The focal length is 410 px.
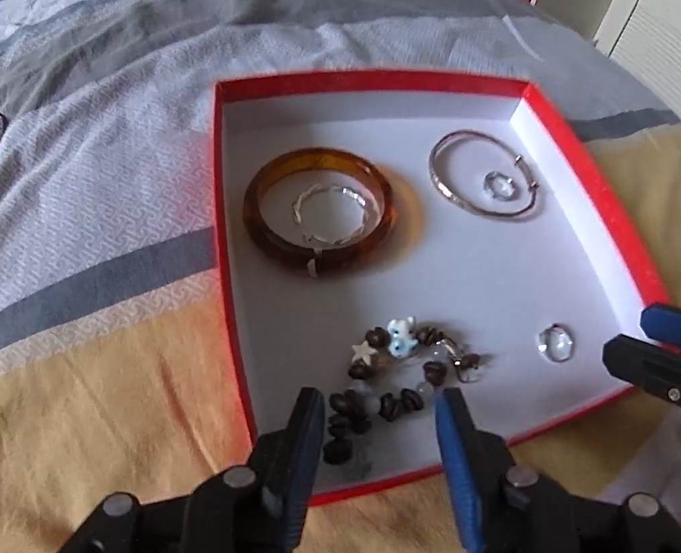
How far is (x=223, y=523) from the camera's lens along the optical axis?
0.211 ft

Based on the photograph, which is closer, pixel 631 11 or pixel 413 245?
pixel 413 245

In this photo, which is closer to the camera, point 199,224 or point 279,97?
point 199,224

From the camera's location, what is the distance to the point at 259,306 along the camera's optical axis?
176mm

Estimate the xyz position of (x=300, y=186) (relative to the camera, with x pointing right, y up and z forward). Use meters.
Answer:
(-0.022, 0.047, 0.214)

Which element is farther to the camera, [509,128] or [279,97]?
[509,128]

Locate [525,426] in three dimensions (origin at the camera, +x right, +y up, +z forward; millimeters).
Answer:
(81, -66, 161)

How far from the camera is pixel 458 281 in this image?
0.646 ft

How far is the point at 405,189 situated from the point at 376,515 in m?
0.16

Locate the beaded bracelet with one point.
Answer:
(401, 370)

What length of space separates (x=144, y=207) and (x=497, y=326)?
188 millimetres

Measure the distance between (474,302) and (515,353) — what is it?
32mm

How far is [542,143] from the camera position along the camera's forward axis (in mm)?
239

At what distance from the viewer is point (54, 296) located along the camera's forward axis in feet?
0.55

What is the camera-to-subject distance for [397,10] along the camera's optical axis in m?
0.35

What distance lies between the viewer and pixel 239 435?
0.15 meters

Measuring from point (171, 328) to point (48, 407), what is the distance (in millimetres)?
70

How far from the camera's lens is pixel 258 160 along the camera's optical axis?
0.22 metres
